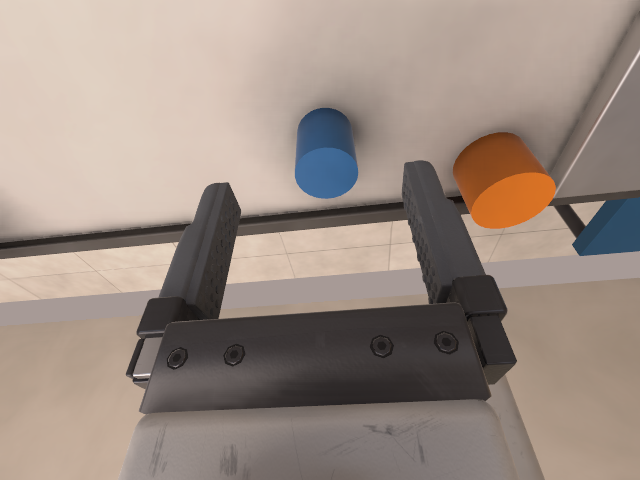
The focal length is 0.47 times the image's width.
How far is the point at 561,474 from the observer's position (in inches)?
44.47

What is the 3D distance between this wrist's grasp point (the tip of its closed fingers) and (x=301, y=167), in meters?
0.021

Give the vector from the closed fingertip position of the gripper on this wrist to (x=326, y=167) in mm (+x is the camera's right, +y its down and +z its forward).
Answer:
(4, -12, 16)

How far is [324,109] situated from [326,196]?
44 mm

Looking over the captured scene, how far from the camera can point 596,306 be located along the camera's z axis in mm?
1495

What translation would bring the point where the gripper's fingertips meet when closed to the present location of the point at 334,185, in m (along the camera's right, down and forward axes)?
(0.008, -0.005, 0.024)

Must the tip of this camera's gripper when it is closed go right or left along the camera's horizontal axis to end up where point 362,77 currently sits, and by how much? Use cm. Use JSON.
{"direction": "right", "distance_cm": 2.1}

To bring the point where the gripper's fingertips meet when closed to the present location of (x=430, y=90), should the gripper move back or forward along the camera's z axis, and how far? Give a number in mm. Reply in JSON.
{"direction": "forward", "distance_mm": 24}

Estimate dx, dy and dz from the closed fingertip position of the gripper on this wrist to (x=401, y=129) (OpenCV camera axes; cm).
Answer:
(4.5, -3.8, 4.0)

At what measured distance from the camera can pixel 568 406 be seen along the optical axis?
1.257 m

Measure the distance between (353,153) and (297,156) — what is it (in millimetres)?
26

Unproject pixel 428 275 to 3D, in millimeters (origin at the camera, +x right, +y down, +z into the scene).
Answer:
(33, 11, 95)

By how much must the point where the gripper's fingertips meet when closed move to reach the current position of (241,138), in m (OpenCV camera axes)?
(-0.042, -0.034, 0.043)

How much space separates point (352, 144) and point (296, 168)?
30 millimetres

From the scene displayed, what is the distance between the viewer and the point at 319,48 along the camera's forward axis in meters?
0.138

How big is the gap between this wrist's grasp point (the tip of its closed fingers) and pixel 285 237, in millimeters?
1164

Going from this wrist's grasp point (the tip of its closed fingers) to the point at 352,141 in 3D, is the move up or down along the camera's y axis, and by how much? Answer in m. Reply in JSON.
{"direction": "up", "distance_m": 0.027}

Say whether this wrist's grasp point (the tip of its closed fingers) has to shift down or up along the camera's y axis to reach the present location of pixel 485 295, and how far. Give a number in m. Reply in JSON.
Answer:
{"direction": "down", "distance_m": 0.035}

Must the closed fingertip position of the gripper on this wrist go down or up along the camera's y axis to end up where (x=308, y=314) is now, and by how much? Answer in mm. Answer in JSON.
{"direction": "down", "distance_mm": 39}

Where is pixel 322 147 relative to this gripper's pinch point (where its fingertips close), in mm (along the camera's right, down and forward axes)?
(2, -19, 8)
